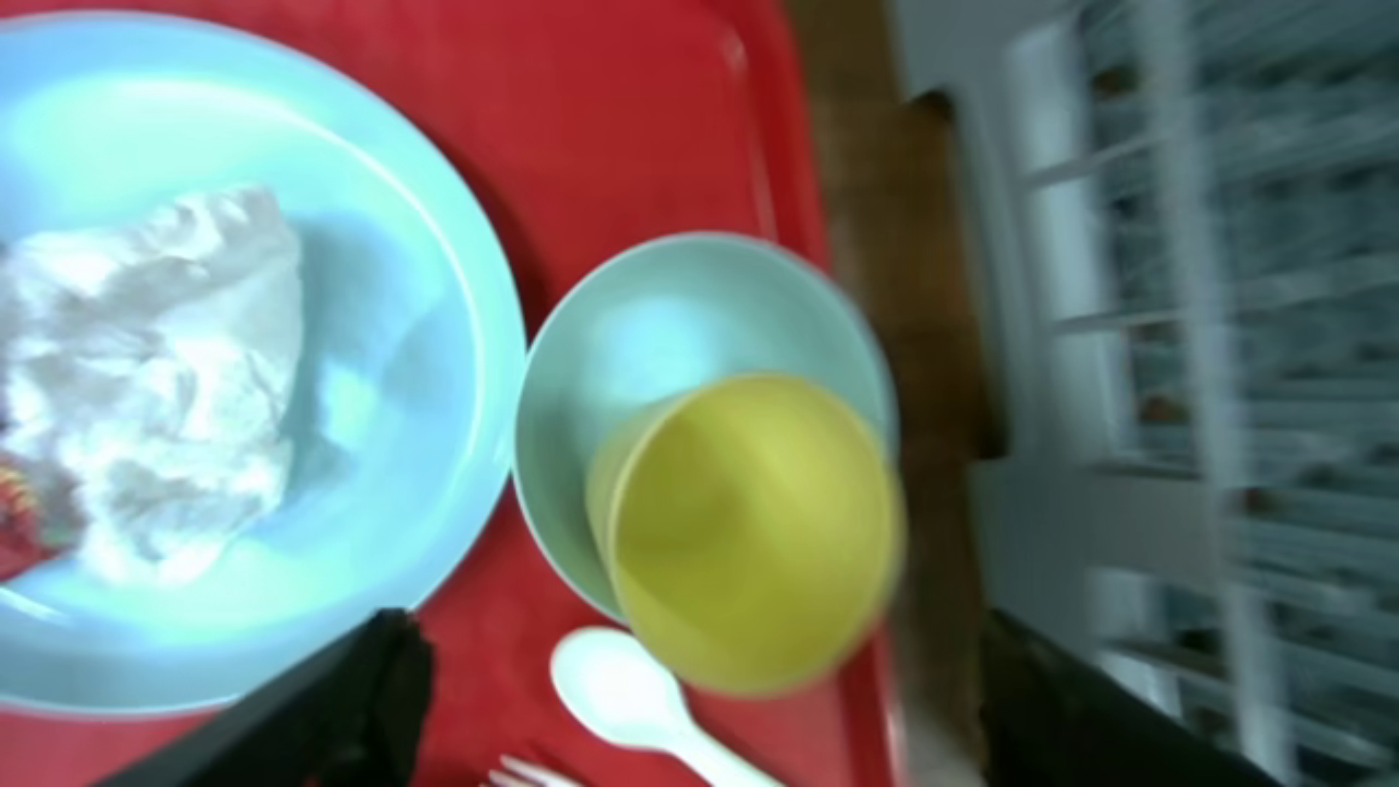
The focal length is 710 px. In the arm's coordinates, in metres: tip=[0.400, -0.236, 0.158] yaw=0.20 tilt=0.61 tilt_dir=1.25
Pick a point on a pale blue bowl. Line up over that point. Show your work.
Pale blue bowl: at (707, 307)
Where the gripper would land: (594, 563)
Offset right in the image ≈ 0.050 m
Offset up in the image ≈ 0.075 m
Image right, in the arm's axes = (cos(yaw), sin(yaw)) = (cos(0.20), sin(0.20)) = (0.980, 0.199)
Image up, in the arm's axes = (-sin(yaw), cos(yaw)) = (-0.199, 0.980)
Move = offset right × image right + offset up × image up = 0.050 × (0.980, 0.199) + 0.075 × (-0.199, 0.980) = (0.034, 0.083) m
Target = tip + move = (0.400, -0.236) + (0.034, 0.083) = (0.434, -0.153) m
Length of the move = √(0.034² + 0.083²) = 0.090 m
Already lined up (within 0.02 m)? 0.090 ≥ 0.02, so no
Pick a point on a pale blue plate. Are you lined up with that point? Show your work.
Pale blue plate: at (158, 106)
Where the gripper would land: (594, 563)
Offset right in the image ≈ -0.114 m
Offset up in the image ≈ 0.123 m
Image right, in the arm's axes = (cos(yaw), sin(yaw)) = (cos(0.20), sin(0.20)) = (0.980, 0.199)
Image up, in the arm's axes = (-sin(yaw), cos(yaw)) = (-0.199, 0.980)
Move = offset right × image right + offset up × image up = -0.114 × (0.980, 0.199) + 0.123 × (-0.199, 0.980) = (-0.136, 0.098) m
Target = tip + move = (0.400, -0.236) + (-0.136, 0.098) = (0.264, -0.138) m
Length of the move = √((-0.136)² + 0.098²) = 0.168 m
Lined up (within 0.02 m)? 0.168 ≥ 0.02, so no
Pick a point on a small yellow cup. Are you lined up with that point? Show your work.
Small yellow cup: at (746, 499)
Where the gripper would land: (594, 563)
Offset right in the image ≈ 0.049 m
Offset up in the image ≈ 0.011 m
Image right, in the arm's axes = (cos(yaw), sin(yaw)) = (cos(0.20), sin(0.20)) = (0.980, 0.199)
Image up, in the arm's axes = (-sin(yaw), cos(yaw)) = (-0.199, 0.980)
Move = offset right × image right + offset up × image up = 0.049 × (0.980, 0.199) + 0.011 × (-0.199, 0.980) = (0.046, 0.021) m
Target = tip + move = (0.400, -0.236) + (0.046, 0.021) = (0.446, -0.215) m
Length of the move = √(0.046² + 0.021²) = 0.051 m
Lined up (within 0.02 m)? 0.051 ≥ 0.02, so no
